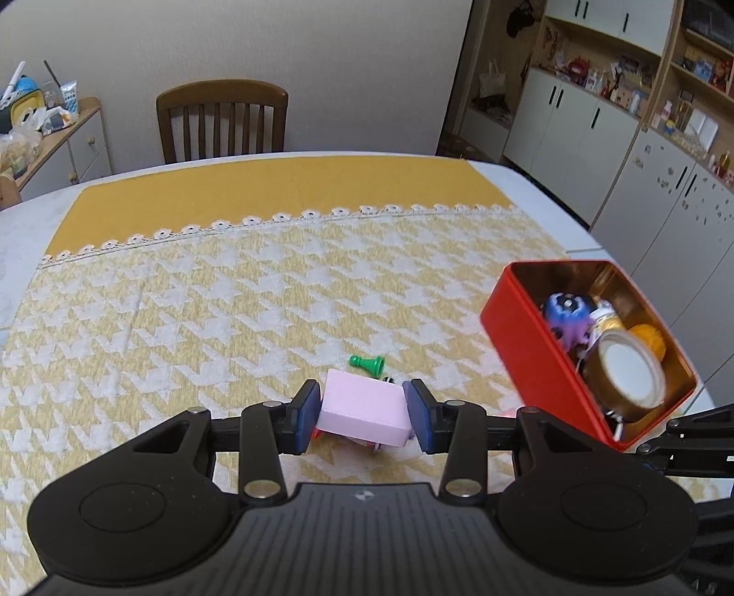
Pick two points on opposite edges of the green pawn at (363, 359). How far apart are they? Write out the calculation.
True size ≈ 2.5 cm
Edge pixels: (353, 354), (382, 369)
Apparent size = √((382 - 353)² + (369 - 354)²) = 33 px
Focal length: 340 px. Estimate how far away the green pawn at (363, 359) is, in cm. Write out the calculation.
Depth = focal length · true size / apparent size = 340 · 2.5 / 33 = 25.8 cm
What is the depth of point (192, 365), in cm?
23.6
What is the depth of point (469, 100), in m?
2.582
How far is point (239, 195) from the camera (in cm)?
40.0
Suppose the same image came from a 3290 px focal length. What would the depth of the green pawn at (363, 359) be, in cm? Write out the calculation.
Depth = focal length · true size / apparent size = 3290 · 2.5 / 33 = 249.2 cm
